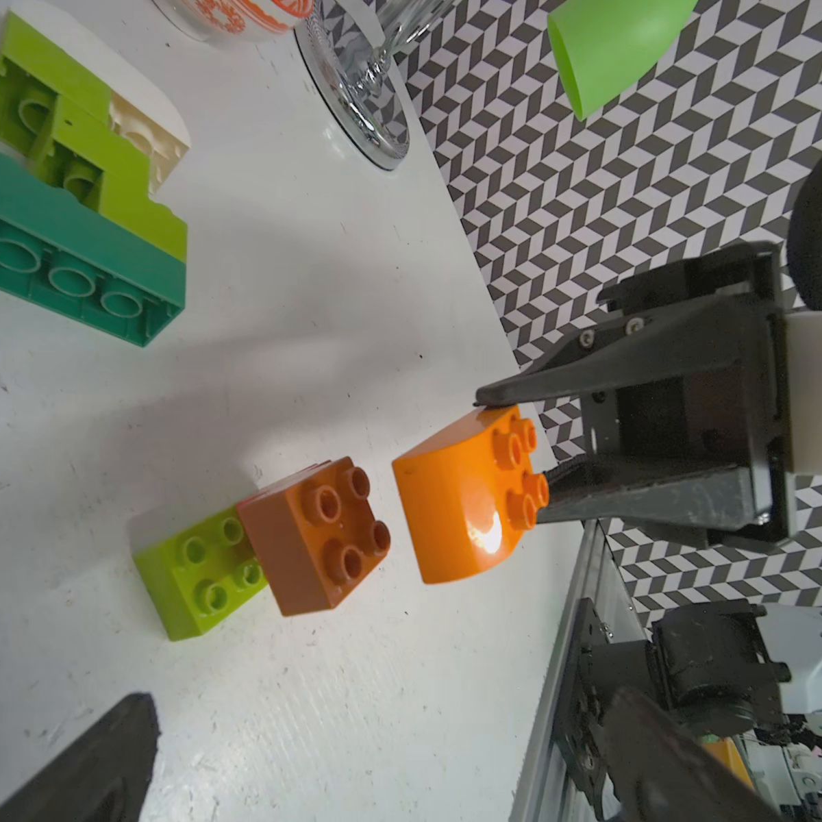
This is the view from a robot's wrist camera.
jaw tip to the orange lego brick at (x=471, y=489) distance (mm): 53
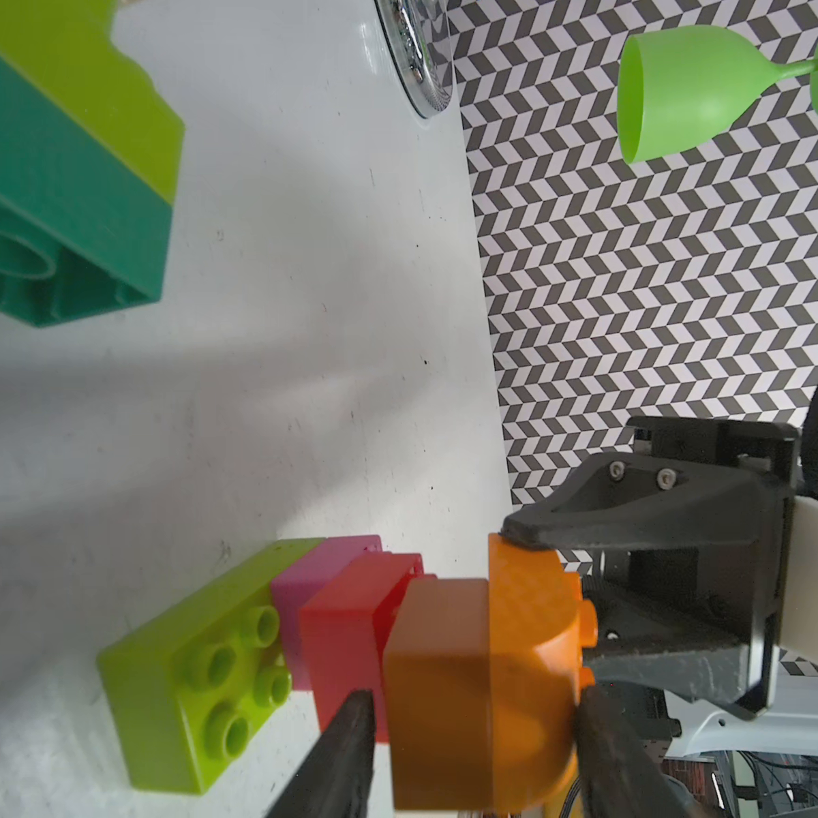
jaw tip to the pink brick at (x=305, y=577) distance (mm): 53
